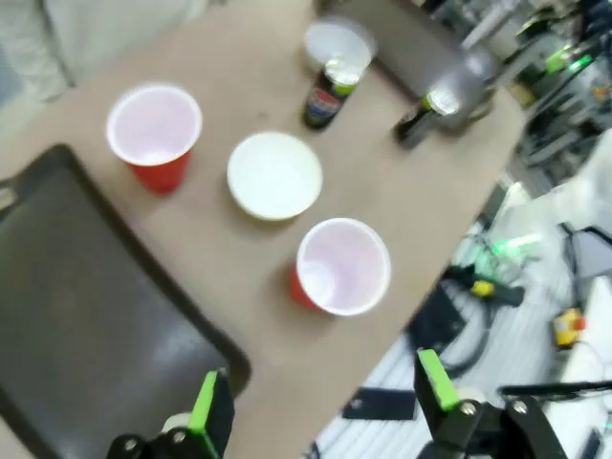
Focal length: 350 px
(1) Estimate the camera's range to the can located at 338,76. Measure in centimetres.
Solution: around 41.2 centimetres
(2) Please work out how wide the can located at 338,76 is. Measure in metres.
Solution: around 0.047 metres
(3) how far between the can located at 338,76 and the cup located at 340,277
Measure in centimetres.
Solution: around 25.5 centimetres
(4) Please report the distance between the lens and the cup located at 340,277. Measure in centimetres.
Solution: around 41.8 centimetres
